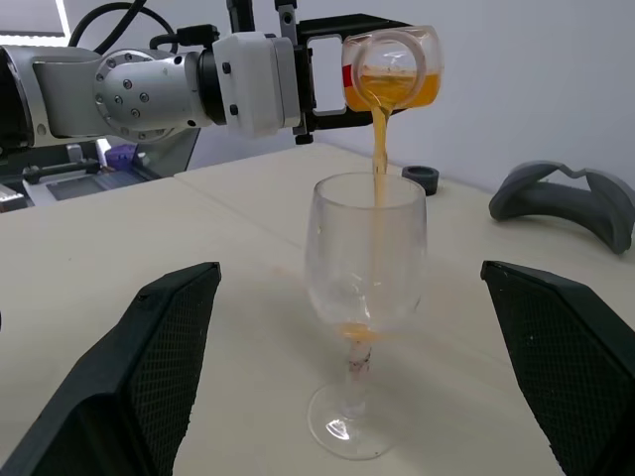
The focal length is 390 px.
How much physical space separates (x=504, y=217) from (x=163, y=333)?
55.9 centimetres

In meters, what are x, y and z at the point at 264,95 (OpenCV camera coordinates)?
(-0.023, -0.072, 0.196)

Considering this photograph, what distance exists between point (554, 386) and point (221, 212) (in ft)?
1.801

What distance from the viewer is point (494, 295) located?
0.098m

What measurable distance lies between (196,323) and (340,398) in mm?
237

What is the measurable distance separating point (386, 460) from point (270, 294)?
7.80 inches

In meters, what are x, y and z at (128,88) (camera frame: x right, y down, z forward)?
(-0.108, -0.088, 0.230)

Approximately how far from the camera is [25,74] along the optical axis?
0.718 feet

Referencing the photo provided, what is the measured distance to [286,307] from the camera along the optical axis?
385 mm

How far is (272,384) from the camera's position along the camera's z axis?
30.5 cm

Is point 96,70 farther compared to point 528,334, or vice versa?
point 96,70

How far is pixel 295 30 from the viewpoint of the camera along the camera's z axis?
21.8 centimetres

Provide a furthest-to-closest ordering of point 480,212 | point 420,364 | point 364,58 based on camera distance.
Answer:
point 480,212 > point 420,364 > point 364,58

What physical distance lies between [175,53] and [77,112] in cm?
7.0

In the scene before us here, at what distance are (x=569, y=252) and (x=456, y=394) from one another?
294 millimetres

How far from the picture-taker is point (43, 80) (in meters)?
0.226

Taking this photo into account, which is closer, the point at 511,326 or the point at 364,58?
the point at 511,326

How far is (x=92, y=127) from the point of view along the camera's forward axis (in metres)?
0.245

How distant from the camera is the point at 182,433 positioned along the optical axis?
76 mm

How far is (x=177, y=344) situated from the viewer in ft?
0.241

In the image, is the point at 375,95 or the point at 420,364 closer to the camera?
the point at 375,95

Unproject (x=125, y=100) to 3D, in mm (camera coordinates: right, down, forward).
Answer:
(-111, -82, 232)

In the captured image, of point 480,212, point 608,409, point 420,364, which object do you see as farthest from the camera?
point 480,212
